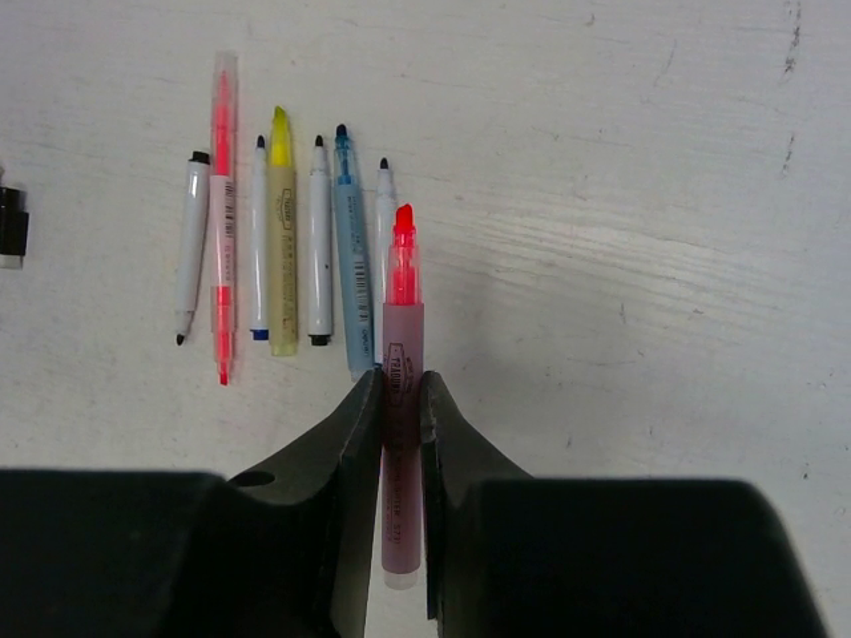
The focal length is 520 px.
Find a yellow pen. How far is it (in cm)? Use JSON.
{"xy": [282, 176], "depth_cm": 21.8}
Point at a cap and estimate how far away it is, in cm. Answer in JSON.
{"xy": [13, 215], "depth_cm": 25.8}
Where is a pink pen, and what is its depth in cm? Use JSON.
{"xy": [222, 205], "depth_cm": 22.7}
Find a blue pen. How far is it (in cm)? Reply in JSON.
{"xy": [353, 259], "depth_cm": 21.2}
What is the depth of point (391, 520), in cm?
14.2
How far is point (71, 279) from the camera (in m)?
0.261
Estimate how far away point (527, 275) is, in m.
0.204
